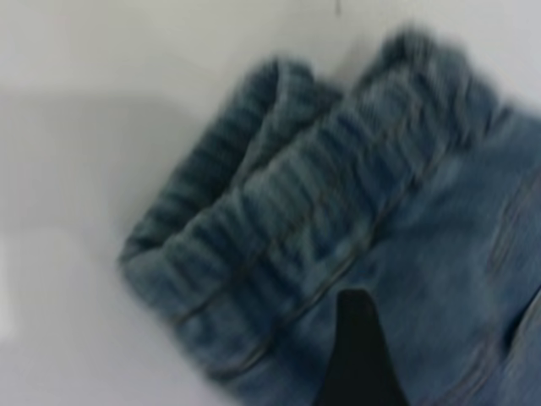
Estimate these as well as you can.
Query: From the camera, how far is the surface at (x=193, y=22)? [cm] Reply in plain English.
Result: The depth is 17 centimeters.
Query: From the camera, how far is the surface at (x=68, y=189)? [cm] Reply in plain English.
Result: The depth is 14 centimeters.
Query: From the camera, how far is the surface at (x=71, y=184)? [cm] Reply in plain English.
Result: The depth is 14 centimeters.
Query: From the camera, how far is the surface at (x=62, y=247)? [cm] Reply in plain English.
Result: The depth is 14 centimeters.
Query: From the camera, how far is the surface at (x=1, y=182)? [cm] Reply in plain English.
Result: The depth is 13 centimeters.
Query: From the camera, how far is the surface at (x=441, y=18)? [cm] Reply in plain English.
Result: The depth is 22 centimeters.
Query: How far from the camera would you say the surface at (x=518, y=15) is? [cm] Reply in plain English.
Result: Looks like 25 centimeters.
Query: Distance from the surface at (x=193, y=22) to the surface at (x=518, y=15)? [cm] Reply in plain English.
Result: 17 centimeters or so.
